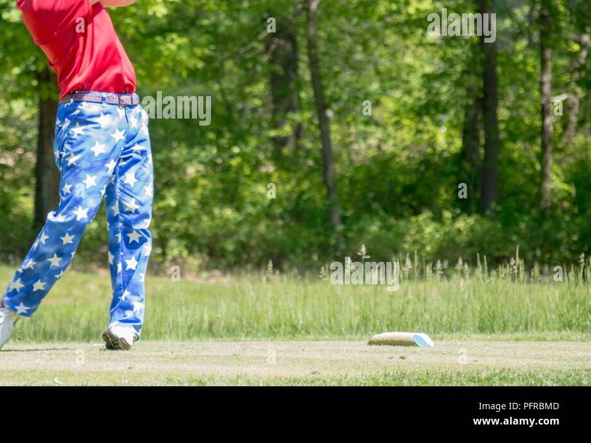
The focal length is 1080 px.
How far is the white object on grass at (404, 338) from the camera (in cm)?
620.3
